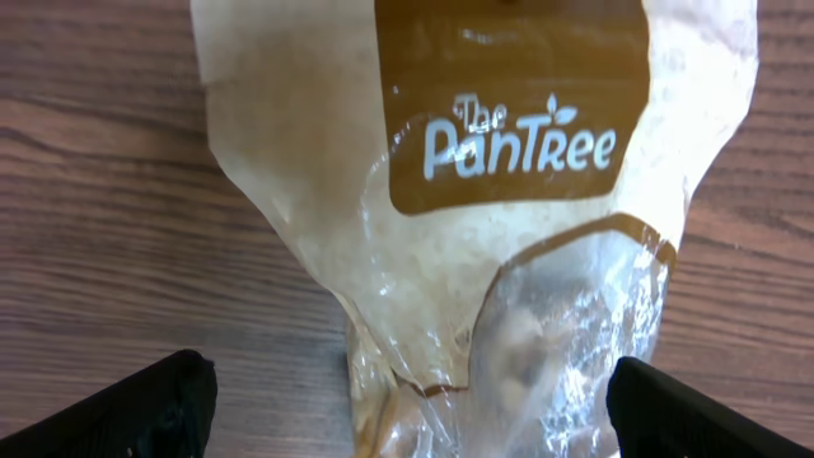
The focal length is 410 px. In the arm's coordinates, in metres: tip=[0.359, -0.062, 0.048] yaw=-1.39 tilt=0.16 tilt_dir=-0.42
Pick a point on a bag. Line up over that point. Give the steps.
Bag: at (467, 144)
Going straight down, the gripper lands at: (391, 274)
Error right in the image ≈ 0.014 m
Error up in the image ≈ 0.051 m
Image right, in the arm's axes = (cos(yaw), sin(yaw)) = (cos(-1.39), sin(-1.39)) = (0.180, -0.984)
Image up, in the arm's axes = (-sin(yaw), cos(yaw)) = (0.984, 0.180)
Move = error right × image right + error up × image up = 0.014 × (0.180, -0.984) + 0.051 × (0.984, 0.180) = (0.053, -0.005) m
Goal = tip + move = (0.359, -0.062) + (0.053, -0.005) = (0.412, -0.067) m
Distance to move = √(0.053² + (-0.005)²) = 0.053 m
Lined up already (within 0.02 m)? 0.053 ≥ 0.02, so no
